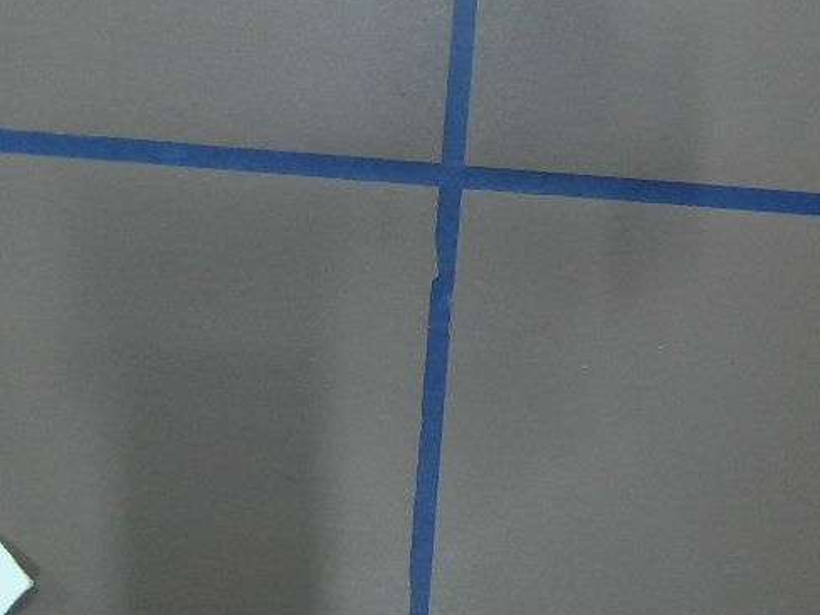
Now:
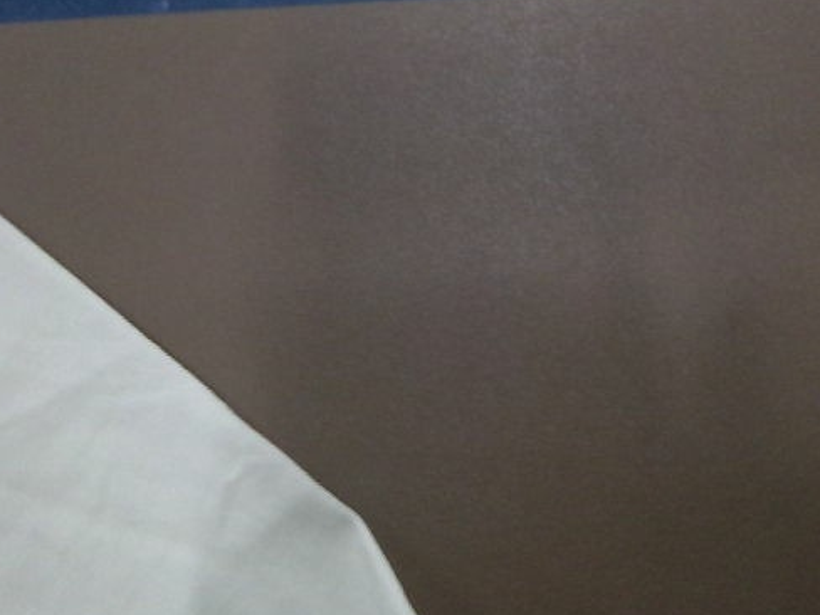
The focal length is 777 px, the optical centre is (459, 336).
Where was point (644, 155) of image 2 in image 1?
[58, 259]
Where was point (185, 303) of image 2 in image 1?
out of view
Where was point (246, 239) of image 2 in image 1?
out of view
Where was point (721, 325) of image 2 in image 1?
[87, 358]
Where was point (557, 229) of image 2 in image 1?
[6, 296]
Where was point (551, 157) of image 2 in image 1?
[7, 254]
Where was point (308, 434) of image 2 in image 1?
out of view
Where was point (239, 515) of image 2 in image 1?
out of view
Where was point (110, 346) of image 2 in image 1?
out of view
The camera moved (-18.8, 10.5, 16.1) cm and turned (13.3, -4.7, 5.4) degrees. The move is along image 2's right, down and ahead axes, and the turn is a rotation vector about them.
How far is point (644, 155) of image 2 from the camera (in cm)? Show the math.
Same point in image 1: (58, 259)
Lens distortion: small
With the camera's turn undone = (58, 259) rotated by (-13.3, 4.7, -5.4) degrees = (136, 474)
Shift in x = 136 - 644 = -508 px
Pixels from centre = 136 - 459 = -323 px
Depth = (focal length · move right - pixels from centre · move ahead) / shift = (777 · (-18.8) - (-323) · 16.1) / (-508) = (-14607.6 - (-5200.3)) / (-508) = -9407.3 / (-508) = 18.5 cm
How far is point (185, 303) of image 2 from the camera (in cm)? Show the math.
Same point in image 1: out of view, so can't triangulate
Depth by eye ≈ 18.7 cm
